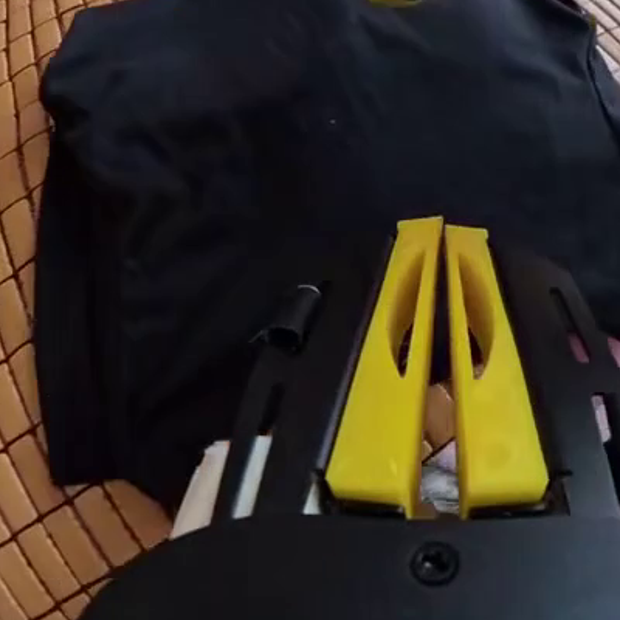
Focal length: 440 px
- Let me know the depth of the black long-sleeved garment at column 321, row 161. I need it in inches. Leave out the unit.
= 8.7
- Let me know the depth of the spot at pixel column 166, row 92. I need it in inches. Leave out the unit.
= 8.8
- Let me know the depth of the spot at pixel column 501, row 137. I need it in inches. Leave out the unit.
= 8.6
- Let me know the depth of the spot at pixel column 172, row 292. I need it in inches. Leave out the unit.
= 8.2
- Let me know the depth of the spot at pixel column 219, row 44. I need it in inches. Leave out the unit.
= 9.0
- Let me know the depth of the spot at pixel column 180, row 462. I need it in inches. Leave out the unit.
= 7.5
